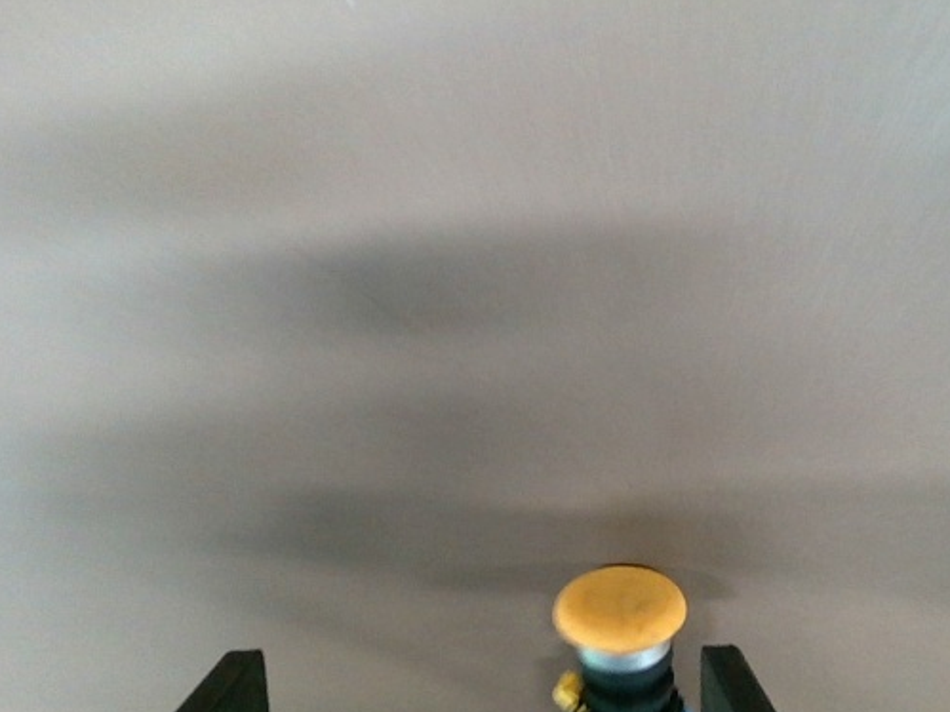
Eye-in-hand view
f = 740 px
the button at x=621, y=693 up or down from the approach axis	down
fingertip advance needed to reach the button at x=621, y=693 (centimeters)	5.5
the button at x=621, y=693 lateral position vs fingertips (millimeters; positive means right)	38
